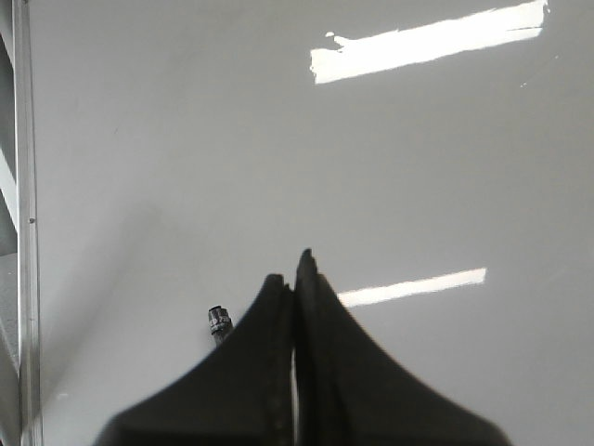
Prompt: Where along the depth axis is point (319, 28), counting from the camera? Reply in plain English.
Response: The depth of point (319, 28) is 0.555 metres.

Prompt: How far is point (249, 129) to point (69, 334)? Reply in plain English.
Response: In the real scene, point (249, 129) and point (69, 334) are separated by 0.290 metres, point to point.

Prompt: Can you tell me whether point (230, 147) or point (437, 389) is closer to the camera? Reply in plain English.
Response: Of point (230, 147) and point (437, 389), nearest the camera position is point (437, 389).

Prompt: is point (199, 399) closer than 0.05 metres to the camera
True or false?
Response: false

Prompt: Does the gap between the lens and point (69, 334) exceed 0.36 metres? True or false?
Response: true

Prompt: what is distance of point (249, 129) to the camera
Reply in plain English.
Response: From where the picture was taken, point (249, 129) is about 0.528 metres away.

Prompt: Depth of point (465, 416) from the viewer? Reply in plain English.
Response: Point (465, 416) is at a depth of 0.061 metres.

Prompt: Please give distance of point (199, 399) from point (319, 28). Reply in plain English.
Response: The 3D distance between point (199, 399) and point (319, 28) comes to 0.549 metres.

